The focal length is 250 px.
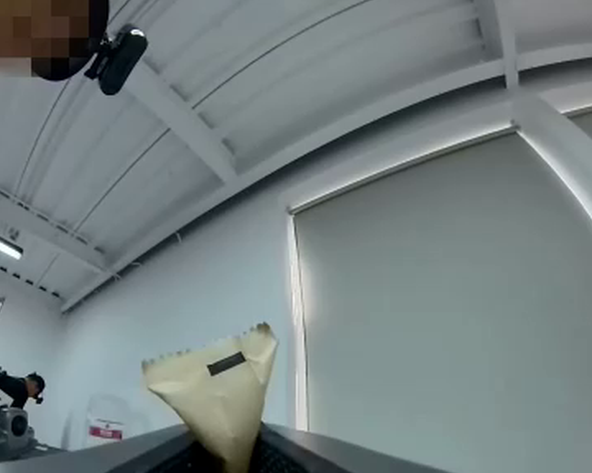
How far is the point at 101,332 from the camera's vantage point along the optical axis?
1.915 m

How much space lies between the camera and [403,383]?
34.69 inches

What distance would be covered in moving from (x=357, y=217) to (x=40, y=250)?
11.480 ft

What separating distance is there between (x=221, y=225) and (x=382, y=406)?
1576 mm

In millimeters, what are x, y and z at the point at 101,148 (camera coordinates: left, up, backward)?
(1406, 759, -1538)

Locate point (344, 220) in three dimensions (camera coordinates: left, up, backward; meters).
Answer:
(-0.294, 0.097, -1.570)

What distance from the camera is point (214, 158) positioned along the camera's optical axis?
1.619 meters

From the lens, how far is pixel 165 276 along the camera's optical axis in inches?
73.00

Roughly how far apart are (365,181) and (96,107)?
185.4cm

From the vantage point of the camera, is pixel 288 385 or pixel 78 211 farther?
pixel 78 211

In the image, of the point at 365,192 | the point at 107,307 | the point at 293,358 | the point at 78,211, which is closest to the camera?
the point at 293,358

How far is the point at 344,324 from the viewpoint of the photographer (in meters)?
1.153

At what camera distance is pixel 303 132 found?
1.655 metres

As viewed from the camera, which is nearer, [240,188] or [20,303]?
[240,188]

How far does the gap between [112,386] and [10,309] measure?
2848 millimetres

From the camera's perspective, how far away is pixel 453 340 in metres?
0.918

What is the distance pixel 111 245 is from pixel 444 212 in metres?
2.927

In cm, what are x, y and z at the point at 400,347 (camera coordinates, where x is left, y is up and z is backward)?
(-46.3, -44.5, -98.6)

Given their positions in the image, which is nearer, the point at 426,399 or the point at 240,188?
the point at 426,399

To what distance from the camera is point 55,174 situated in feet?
5.084

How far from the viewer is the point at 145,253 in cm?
231.3

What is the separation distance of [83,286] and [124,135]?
2.418 meters

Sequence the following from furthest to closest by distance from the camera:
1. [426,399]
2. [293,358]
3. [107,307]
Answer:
[107,307] > [293,358] > [426,399]
